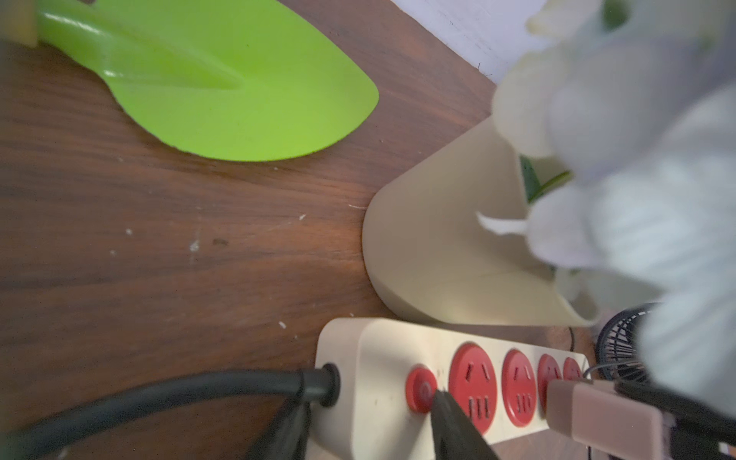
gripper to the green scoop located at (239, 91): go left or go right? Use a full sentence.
From the hand's current position, the green scoop located at (239, 91) is to the left.
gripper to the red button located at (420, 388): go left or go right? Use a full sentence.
From the hand's current position, the red button located at (420, 388) is to the right.
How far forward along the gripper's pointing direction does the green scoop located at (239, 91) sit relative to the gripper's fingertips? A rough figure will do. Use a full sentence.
The forward offset of the green scoop located at (239, 91) from the gripper's fingertips along the tool axis is 6 centimeters.
